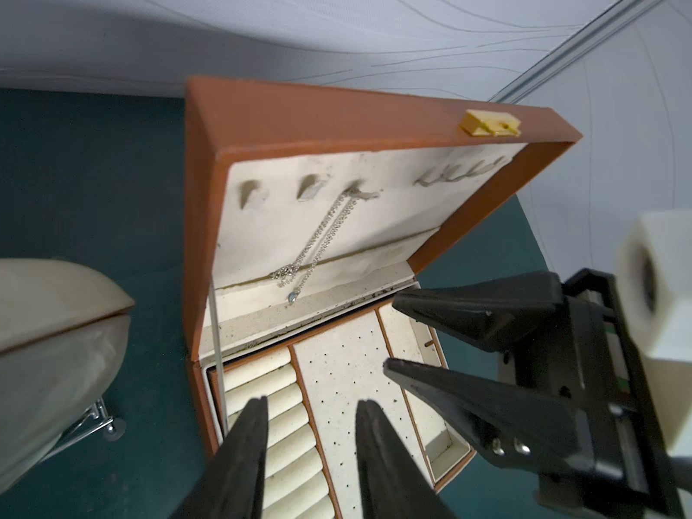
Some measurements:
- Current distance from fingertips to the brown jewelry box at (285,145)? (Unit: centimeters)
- 7.9 centimeters
